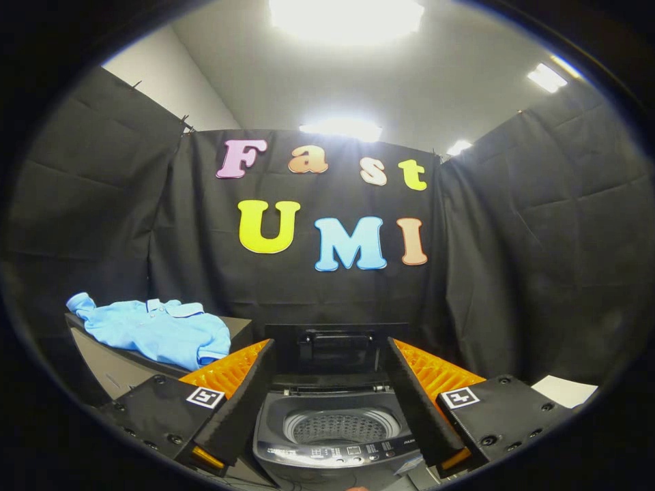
I'm trying to figure out if the blue clothes near [157, 331] or the point at [463, 197] is closer to the camera. Which?
=> blue clothes near [157, 331]
What's the distance from my viewpoint to the point at [239, 139], in meters? Digits only.
=> 1.197
Checking: how far is the point at [179, 165] from my camera right now, in meters? Digits only.
=> 1.016
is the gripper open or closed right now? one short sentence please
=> the gripper is open.
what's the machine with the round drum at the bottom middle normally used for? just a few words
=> washing clothes
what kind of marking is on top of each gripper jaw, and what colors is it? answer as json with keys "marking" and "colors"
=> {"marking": "square fiducial tag", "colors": ["black", "white"]}
